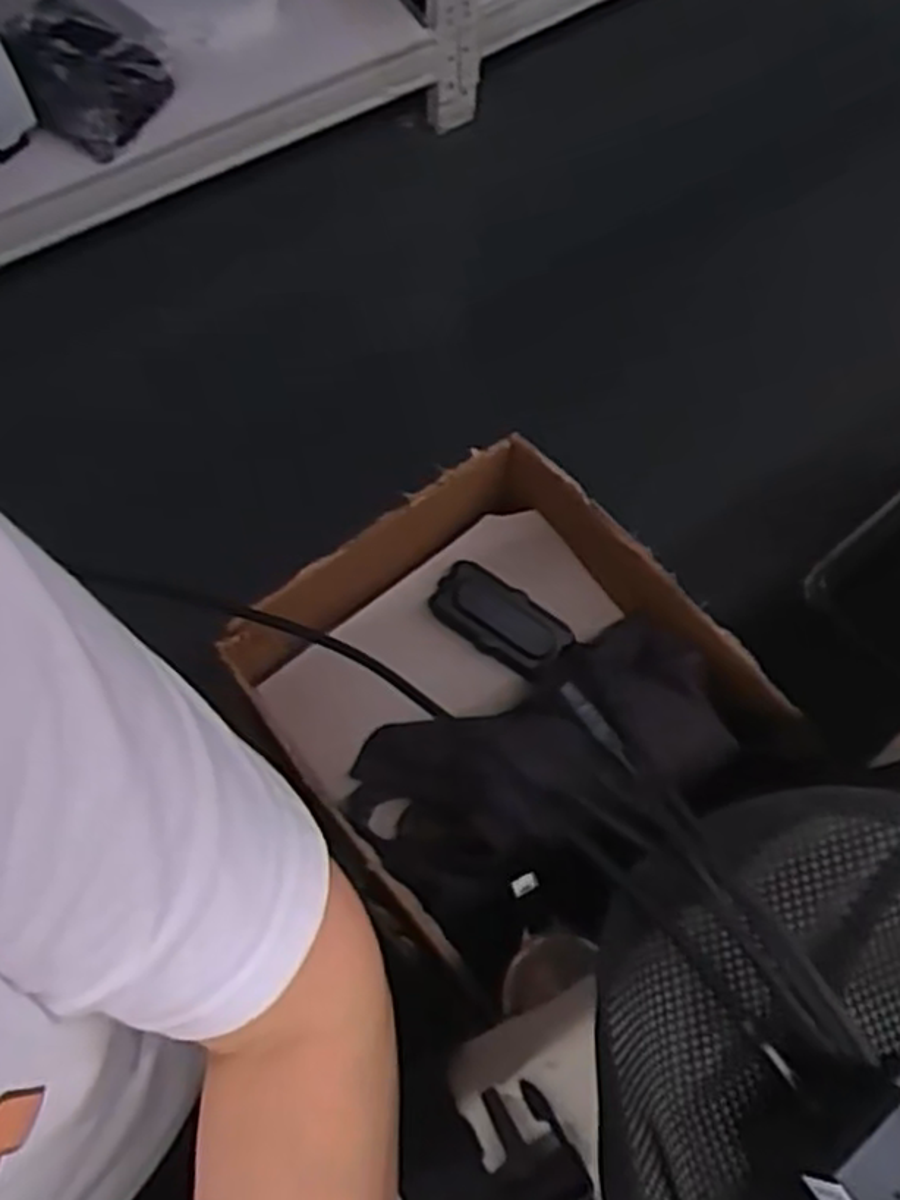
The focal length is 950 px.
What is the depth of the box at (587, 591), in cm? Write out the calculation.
Edges: (368, 885), (733, 635)
Physical size: about 30.7 cm
Size in the image = sqrt((733 - 368)^2 + (885 - 635)^2) = 442 px
Distance = focal length * physical size / size in the image = 950 * 30.7 / 442 = 66.0 cm
